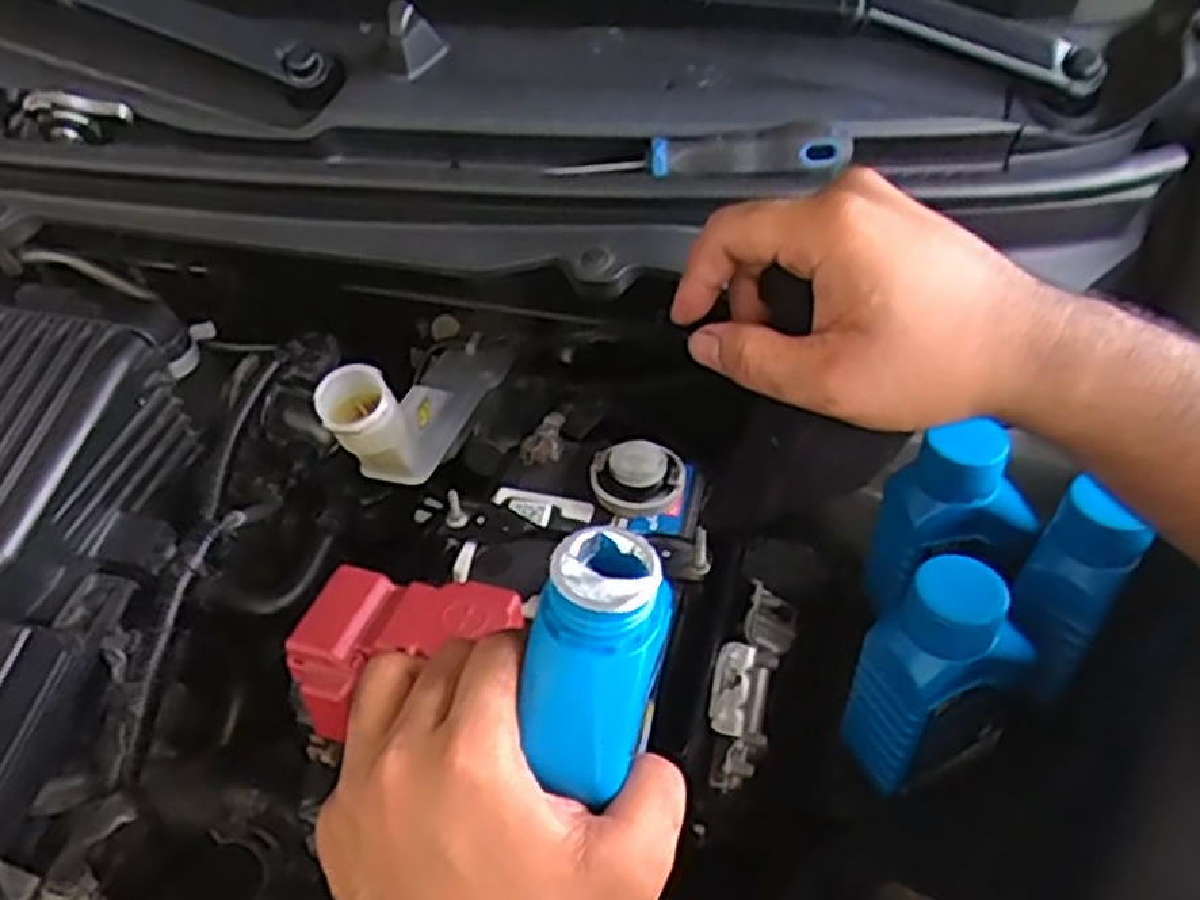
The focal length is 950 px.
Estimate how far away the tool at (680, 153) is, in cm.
45.1
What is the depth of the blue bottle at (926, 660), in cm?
42.8
